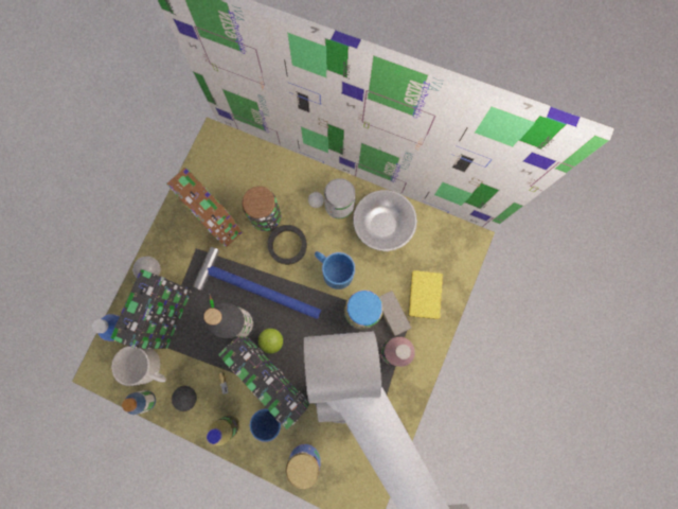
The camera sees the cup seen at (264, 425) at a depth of 118.6 centimeters.
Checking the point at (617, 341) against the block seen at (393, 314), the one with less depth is the block seen at (393, 314).
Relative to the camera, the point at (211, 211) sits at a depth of 110.2 centimeters.
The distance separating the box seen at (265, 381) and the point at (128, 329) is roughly 31.2 centimeters.
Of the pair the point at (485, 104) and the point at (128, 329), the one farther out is the point at (128, 329).
